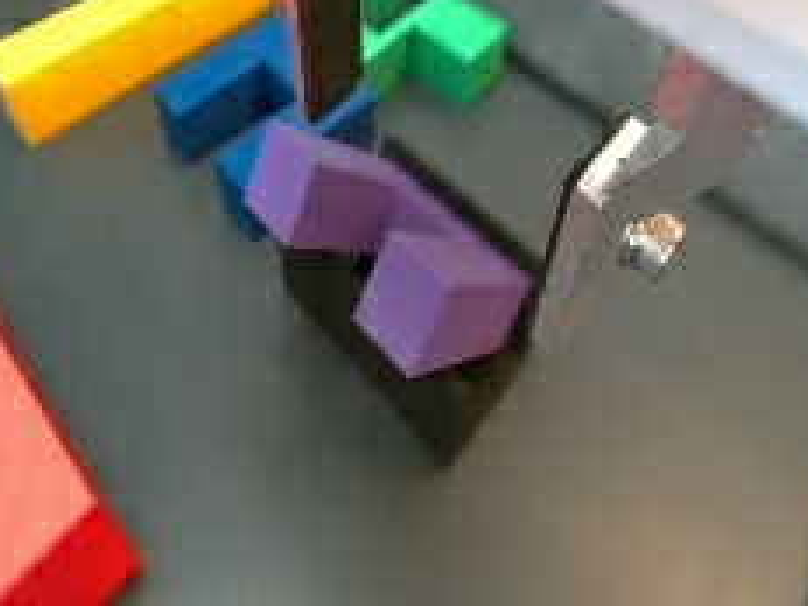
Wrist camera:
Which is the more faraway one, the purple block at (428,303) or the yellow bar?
yellow bar
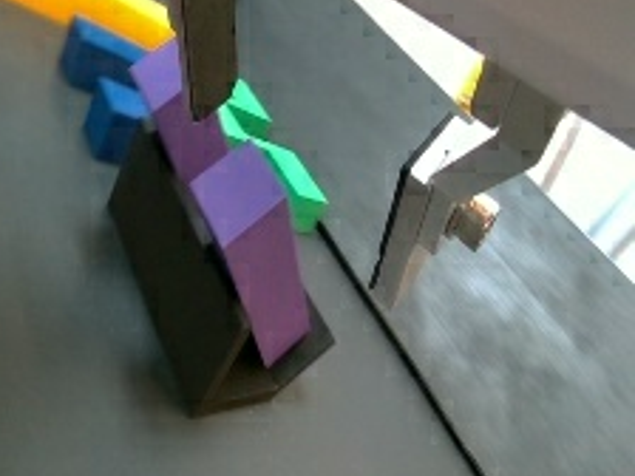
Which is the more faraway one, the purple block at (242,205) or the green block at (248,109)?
green block
